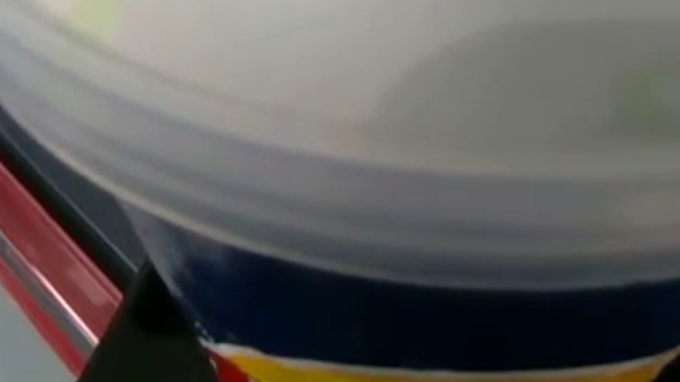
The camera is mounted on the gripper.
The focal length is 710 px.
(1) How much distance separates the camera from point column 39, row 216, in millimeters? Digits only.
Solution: 322
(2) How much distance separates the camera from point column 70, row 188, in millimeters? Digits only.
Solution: 321
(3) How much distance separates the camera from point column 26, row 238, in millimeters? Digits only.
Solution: 331
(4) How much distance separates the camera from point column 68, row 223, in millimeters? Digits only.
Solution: 315
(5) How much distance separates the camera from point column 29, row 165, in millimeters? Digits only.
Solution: 331
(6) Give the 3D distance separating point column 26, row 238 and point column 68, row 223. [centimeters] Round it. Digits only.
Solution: 3
